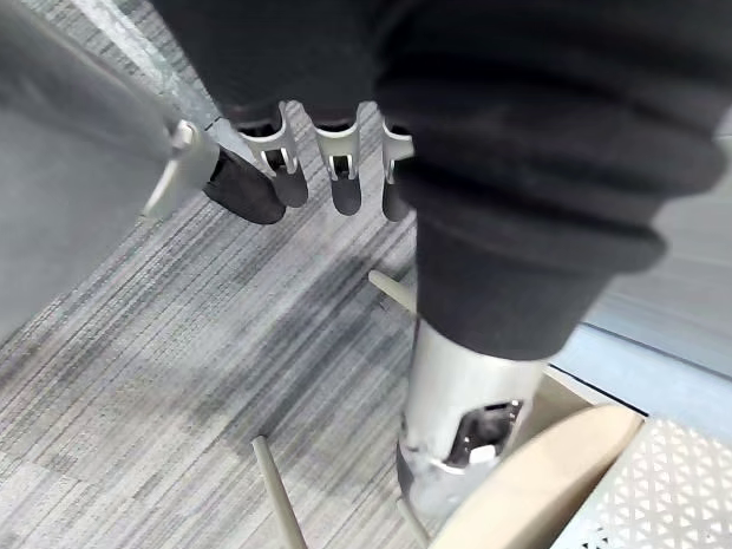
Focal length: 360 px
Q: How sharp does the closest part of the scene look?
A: Rather blurry and out of focus
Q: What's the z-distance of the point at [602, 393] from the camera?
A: About 671 millimeters.
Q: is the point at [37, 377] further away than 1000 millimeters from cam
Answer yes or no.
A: No.
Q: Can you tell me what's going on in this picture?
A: A robotic hand with dark and silver fingers hangs over a grey streaked floor, with a few pale thin rods and a curved light tan piece below it.
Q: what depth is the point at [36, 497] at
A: About 500 millimeters.
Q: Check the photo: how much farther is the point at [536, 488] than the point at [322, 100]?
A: About 180 millimeters.
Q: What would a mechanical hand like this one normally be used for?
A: Gripping and picking things up
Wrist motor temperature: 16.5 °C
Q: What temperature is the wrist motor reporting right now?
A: 16.5 °C
